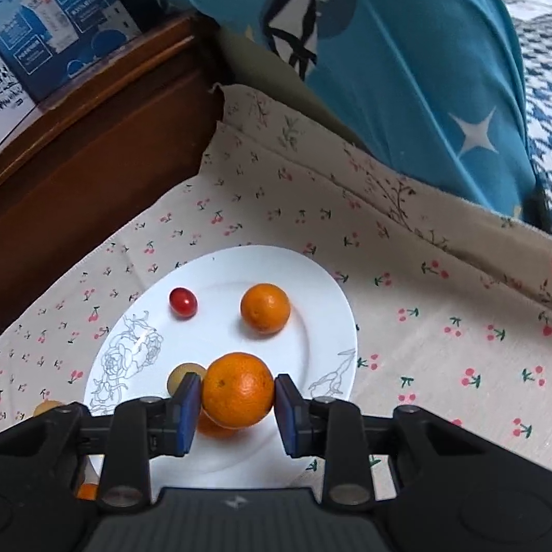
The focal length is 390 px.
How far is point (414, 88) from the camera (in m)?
0.130
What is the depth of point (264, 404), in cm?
13.7
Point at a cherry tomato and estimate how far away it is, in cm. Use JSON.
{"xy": [184, 301], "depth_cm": 28.7}
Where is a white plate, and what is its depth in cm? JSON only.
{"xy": [149, 341], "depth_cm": 29.9}
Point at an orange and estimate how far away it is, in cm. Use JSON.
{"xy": [239, 386], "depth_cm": 13.5}
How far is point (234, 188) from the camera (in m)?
0.381
